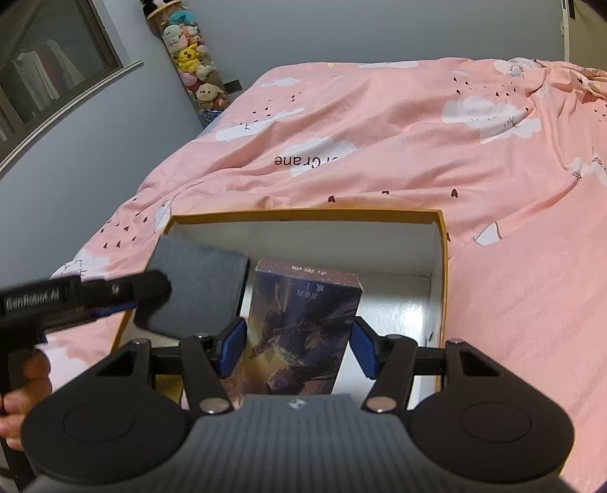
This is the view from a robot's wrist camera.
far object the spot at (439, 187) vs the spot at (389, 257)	the spot at (439, 187)
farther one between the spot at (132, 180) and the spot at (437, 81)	the spot at (132, 180)
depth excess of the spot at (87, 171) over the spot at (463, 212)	87.9 centimeters
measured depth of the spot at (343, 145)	48.4 centimeters
